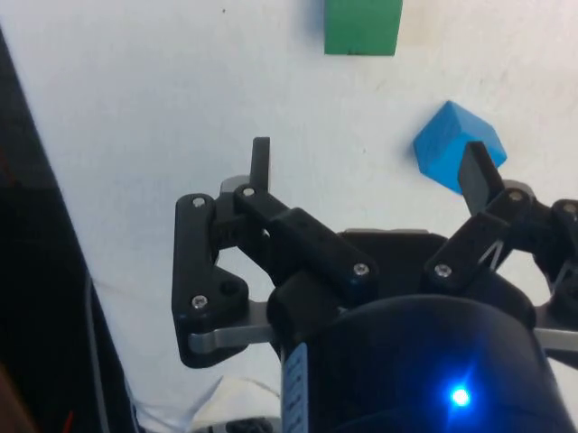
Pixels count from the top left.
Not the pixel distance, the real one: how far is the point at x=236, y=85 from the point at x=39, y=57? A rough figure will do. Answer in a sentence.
In the real scene, the point at x=236, y=85 and the point at x=39, y=57 are separated by 16 centimeters, point to point.
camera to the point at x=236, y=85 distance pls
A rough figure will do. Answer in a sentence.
From where the picture was taken, the point at x=236, y=85 is about 46 centimeters away.
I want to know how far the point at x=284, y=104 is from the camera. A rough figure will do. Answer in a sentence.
The camera is separated from the point at x=284, y=104 by 47 centimeters.
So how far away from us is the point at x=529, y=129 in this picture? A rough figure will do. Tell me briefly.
The depth at the point at x=529, y=129 is 48 centimeters.
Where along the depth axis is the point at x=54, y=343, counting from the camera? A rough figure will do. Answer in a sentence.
The camera sees the point at x=54, y=343 at a depth of 125 centimeters.
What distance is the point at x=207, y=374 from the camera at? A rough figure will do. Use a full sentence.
The distance between the camera and the point at x=207, y=374 comes out to 74 centimeters.
